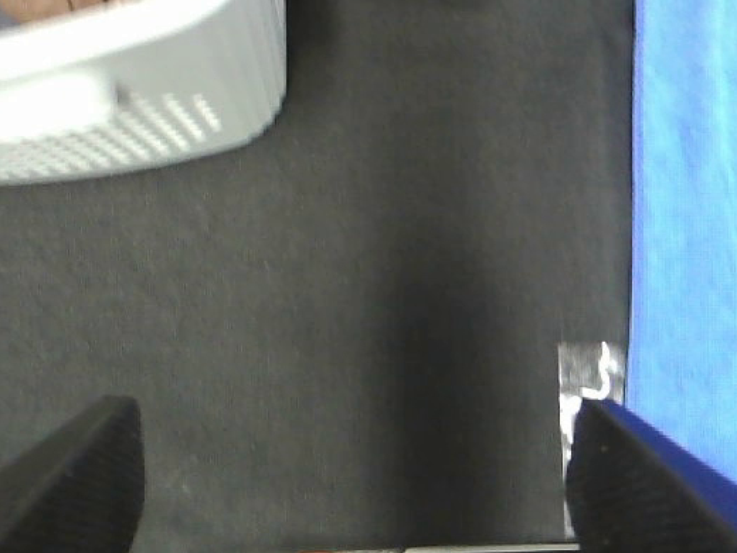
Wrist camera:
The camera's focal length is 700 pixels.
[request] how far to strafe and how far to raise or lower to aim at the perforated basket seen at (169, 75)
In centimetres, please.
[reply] left: 6.7 cm / up: 4.5 cm
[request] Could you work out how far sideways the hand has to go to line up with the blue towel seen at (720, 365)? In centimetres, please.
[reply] right: 20.3 cm
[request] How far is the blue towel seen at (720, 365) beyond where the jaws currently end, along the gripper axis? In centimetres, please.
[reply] 23.9 cm
